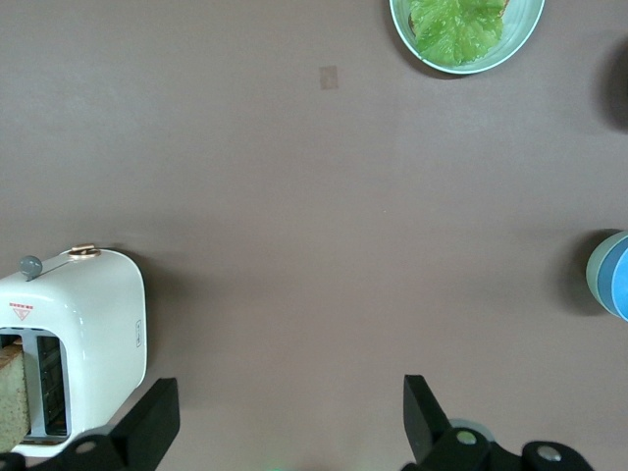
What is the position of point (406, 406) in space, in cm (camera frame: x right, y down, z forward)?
(3.4, 6.3, 14.2)

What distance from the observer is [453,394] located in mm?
622

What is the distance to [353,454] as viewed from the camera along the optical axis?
0.647 m

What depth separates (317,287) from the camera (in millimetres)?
581

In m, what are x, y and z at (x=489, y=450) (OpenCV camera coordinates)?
(0.045, 0.056, 0.099)

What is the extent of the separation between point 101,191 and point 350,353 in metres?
0.447

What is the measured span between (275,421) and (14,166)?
21.79 inches

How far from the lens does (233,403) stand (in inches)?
24.56

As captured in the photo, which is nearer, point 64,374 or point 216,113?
point 64,374

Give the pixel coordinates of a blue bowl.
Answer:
[620,280]

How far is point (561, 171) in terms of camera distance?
0.545 m

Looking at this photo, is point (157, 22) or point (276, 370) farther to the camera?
point (276, 370)

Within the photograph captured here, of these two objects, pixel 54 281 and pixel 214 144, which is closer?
pixel 54 281

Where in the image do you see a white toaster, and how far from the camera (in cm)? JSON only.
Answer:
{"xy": [83, 343], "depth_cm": 43.3}

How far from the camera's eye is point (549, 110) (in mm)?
527

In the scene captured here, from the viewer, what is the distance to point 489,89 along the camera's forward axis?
1.707ft

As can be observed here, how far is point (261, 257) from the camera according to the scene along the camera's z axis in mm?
569

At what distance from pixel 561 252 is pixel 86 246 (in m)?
0.690

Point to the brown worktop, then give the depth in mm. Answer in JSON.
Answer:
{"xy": [294, 196], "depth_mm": 550}

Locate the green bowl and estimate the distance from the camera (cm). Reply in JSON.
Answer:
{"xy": [594, 273], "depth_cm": 54.4}

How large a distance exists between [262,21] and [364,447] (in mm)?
678
